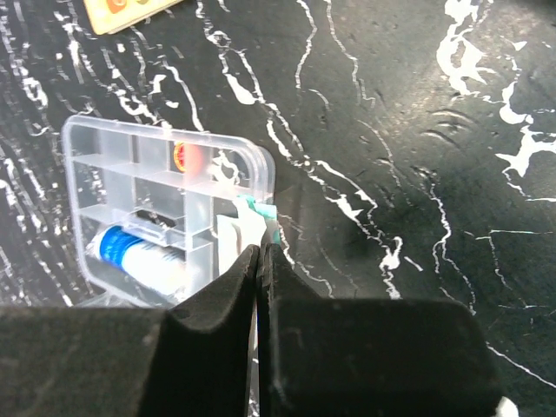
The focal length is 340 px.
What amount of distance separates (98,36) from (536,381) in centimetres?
37.5

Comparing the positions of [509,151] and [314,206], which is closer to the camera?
[509,151]

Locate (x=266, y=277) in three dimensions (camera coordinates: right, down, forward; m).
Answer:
(-0.004, 0.021, 0.107)

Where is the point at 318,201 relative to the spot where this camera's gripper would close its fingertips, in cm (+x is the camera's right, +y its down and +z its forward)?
(3.2, -2.3, 6.0)

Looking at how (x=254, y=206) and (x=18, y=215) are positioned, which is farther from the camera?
(x=18, y=215)

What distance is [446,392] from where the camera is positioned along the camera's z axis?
0.03 meters

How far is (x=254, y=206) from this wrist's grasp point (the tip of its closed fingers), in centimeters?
2.3

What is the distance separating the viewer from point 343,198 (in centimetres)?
20.1

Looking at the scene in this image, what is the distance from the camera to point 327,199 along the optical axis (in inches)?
8.11

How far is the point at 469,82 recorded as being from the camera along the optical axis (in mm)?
155

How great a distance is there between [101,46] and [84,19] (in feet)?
0.09

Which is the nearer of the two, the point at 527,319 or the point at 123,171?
the point at 527,319

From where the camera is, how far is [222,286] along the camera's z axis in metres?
0.09

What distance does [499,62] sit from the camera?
0.15m

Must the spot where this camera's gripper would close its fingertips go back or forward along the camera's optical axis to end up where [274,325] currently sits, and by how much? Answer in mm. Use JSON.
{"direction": "back", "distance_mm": 110}

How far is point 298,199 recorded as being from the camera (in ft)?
0.71

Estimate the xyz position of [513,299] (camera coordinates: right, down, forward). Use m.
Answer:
(0.116, 0.043, 0.167)

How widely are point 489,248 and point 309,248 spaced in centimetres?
10.0

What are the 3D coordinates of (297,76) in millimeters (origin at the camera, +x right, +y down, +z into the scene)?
(11, -78, 197)

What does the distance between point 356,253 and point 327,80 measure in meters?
0.10

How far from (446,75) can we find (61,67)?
1.073 ft

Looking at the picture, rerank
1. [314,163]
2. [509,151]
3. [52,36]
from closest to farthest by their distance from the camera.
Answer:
[509,151], [314,163], [52,36]

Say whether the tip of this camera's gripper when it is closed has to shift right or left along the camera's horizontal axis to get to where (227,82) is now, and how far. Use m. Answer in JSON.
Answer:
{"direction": "left", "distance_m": 0.026}

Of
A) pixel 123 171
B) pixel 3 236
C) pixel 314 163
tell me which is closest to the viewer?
pixel 314 163

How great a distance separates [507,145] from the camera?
0.502 feet

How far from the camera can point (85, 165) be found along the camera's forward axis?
1.076 feet

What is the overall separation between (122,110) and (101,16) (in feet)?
0.23
